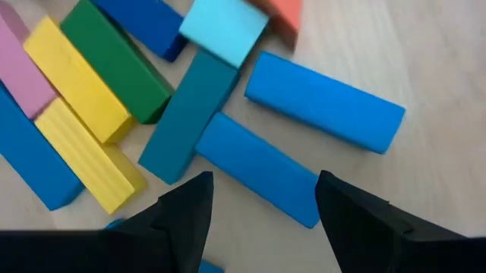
<question>In this image, how far are the gripper's fingertips from the yellow block seen at <103, 114>? Say it as you would aloud.</question>
<answer>one hundred millimetres</answer>
<question>Moving forward 20 millimetres along where it's aimed, does the hand stay short of the short blue block seen at <27, 151>? True or false?</question>
<answer>true</answer>
<question>How far should you strafe to line up with the short blue block seen at <27, 151>? Say it as you would aloud.</question>
<answer>left one hundred forty-three millimetres</answer>
